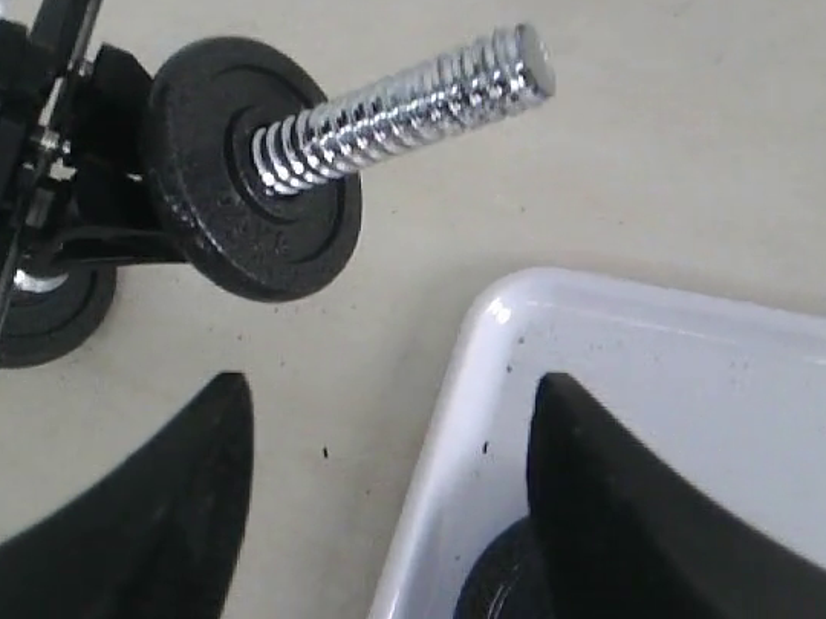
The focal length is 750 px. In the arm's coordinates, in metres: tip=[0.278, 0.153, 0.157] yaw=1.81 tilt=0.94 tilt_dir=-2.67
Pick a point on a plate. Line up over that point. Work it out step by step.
Plate: at (497, 583)
Going straight down, the gripper lands at: (523, 556)
Gap right in the picture: about -0.008 m
Gap up in the picture: about -0.007 m
Picture right, in the arm's axes = (cos(yaw), sin(yaw)) = (cos(1.81), sin(1.81)) = (-0.237, 0.972)
Picture up, in the arm's axes = (-sin(yaw), cos(yaw)) = (-0.972, -0.237)
Move = gap right * picture right + gap up * picture up = -0.008 * (-0.237, 0.972) + (-0.007) * (-0.972, -0.237) = (0.009, -0.006) m
Goal = tip + move = (0.278, 0.153) + (0.009, -0.006) = (0.287, 0.147) m
Length of the move = sqrt(0.009^2 + (-0.006)^2) = 0.011 m
Already lined up (within 0.02 m)? 0.011 < 0.02, so yes
